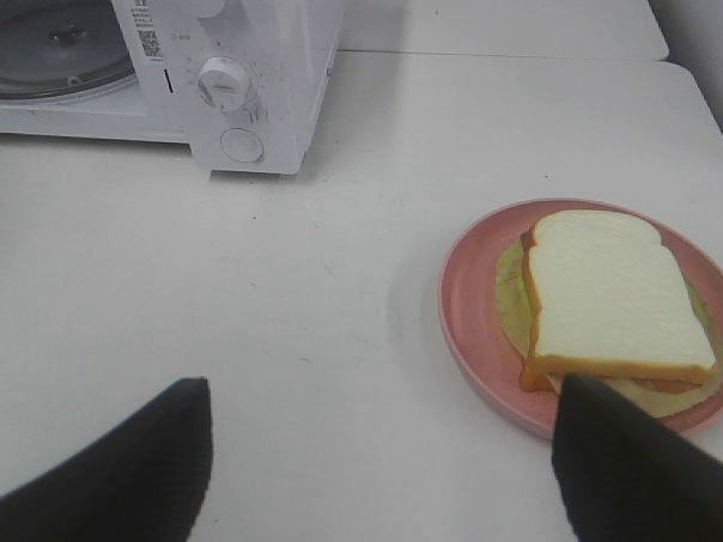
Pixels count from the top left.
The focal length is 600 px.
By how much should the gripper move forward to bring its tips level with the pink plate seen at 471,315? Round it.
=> 29 centimetres
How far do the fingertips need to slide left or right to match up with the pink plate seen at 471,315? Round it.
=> 7 centimetres right
